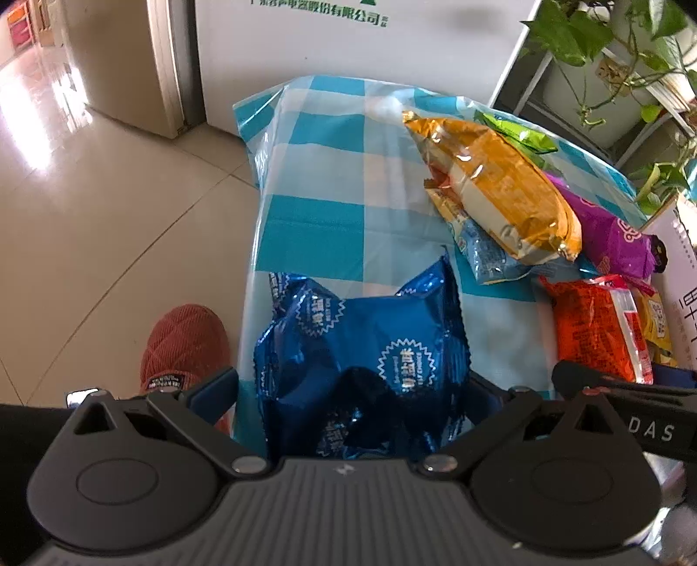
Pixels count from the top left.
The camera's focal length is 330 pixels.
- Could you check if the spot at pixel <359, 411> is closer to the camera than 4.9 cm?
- no
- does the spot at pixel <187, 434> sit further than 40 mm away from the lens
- yes
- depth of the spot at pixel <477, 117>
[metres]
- Around 0.257 m.
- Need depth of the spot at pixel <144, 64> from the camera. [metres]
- That's 0.422 m.
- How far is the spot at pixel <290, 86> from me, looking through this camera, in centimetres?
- Its depth is about 28.5 cm.
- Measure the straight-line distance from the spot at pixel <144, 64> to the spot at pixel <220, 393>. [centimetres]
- I'd say 66.9 cm.
